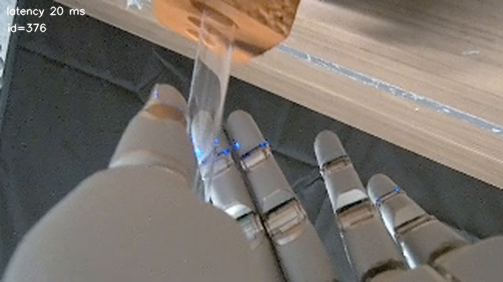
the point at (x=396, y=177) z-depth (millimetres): 497
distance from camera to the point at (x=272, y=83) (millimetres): 487
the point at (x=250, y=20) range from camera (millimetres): 132
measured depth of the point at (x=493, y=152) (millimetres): 300
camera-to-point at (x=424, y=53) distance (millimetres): 187
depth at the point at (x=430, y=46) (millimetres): 176
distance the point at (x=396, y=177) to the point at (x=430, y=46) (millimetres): 357
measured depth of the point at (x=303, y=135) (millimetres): 559
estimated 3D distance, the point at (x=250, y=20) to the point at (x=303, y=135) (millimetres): 436
